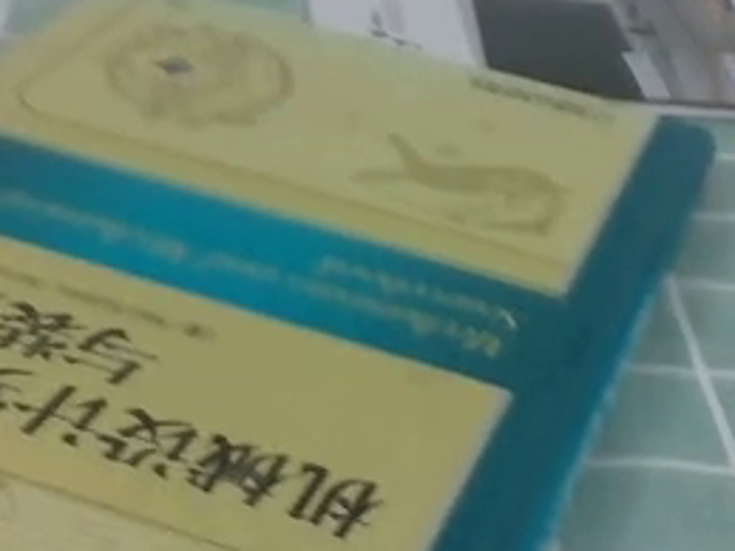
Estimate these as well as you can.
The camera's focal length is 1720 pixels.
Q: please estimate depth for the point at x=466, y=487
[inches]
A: 13.9 in
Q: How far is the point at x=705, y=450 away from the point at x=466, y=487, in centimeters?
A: 8.5 cm
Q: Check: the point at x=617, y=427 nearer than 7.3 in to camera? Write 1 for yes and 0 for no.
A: 0
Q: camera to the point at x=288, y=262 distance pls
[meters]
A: 0.425 m
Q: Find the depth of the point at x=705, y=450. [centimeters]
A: 41.3 cm
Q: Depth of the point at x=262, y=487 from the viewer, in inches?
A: 13.7 in
